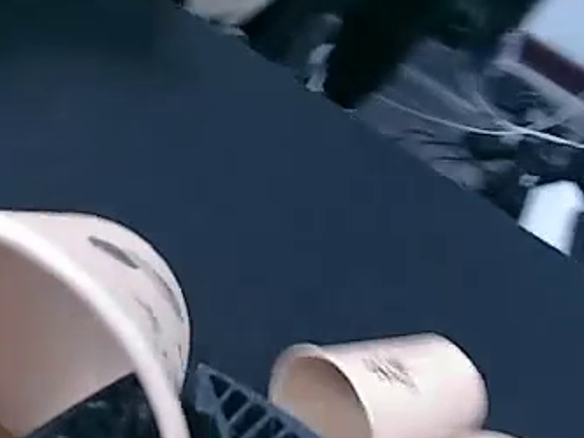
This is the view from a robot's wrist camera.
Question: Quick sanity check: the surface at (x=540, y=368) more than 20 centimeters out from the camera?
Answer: yes

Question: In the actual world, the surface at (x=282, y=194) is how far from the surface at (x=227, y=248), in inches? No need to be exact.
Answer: 2

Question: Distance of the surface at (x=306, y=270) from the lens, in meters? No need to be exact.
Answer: 0.46

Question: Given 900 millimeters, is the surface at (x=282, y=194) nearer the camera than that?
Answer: yes

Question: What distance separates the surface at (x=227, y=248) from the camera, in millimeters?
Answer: 450

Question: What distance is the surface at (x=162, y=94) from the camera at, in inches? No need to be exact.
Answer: 19

